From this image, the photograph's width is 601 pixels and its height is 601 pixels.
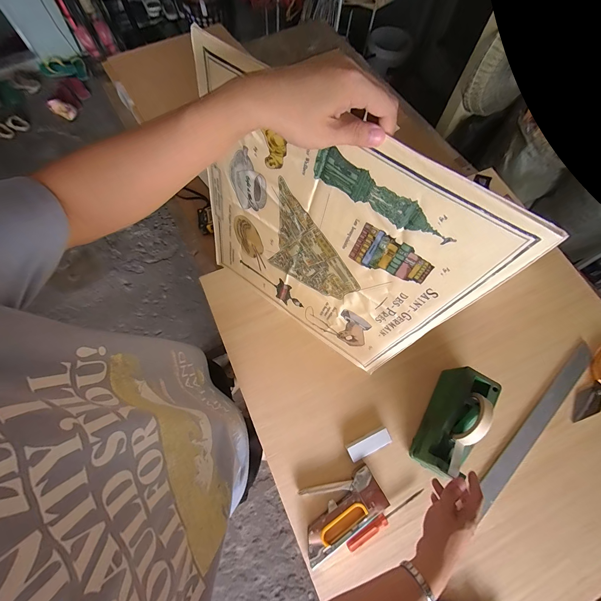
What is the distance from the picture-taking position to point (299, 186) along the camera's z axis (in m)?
0.39

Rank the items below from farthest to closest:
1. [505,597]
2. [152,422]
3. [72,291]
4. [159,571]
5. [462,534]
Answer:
[72,291]
[505,597]
[462,534]
[152,422]
[159,571]

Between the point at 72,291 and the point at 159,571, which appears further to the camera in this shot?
the point at 72,291

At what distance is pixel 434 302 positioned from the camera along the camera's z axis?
38.6 centimetres

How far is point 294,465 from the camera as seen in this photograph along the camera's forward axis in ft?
1.83

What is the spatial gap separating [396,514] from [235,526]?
0.95m

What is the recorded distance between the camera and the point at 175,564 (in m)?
0.26

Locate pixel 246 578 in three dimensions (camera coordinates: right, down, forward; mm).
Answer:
(-219, 1120, 1129)

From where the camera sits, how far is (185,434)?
353 millimetres

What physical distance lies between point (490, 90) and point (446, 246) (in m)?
1.31

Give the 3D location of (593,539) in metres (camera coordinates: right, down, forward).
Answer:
(0.576, 0.470, 0.551)

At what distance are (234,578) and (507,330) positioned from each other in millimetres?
1372

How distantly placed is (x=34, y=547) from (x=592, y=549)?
2.909 feet

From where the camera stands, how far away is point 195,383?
1.706ft

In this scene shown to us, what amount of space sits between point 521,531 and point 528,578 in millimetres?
71

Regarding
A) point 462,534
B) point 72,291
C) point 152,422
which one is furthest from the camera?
point 72,291

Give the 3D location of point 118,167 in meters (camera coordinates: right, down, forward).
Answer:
(-0.178, -0.130, 0.274)

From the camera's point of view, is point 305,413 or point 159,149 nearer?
point 159,149

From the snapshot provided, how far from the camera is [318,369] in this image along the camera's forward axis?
629mm

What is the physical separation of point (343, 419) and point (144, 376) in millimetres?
398

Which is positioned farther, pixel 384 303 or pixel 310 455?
pixel 310 455

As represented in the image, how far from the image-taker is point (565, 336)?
0.67 m

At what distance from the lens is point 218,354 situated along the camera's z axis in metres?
1.42
